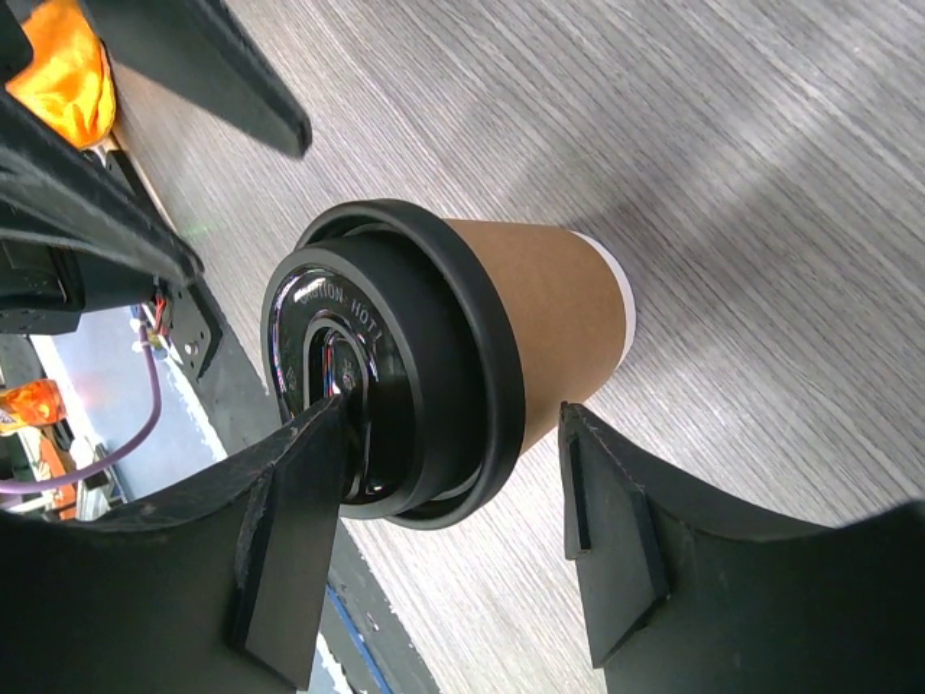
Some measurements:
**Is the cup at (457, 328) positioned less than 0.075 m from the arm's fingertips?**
Yes.

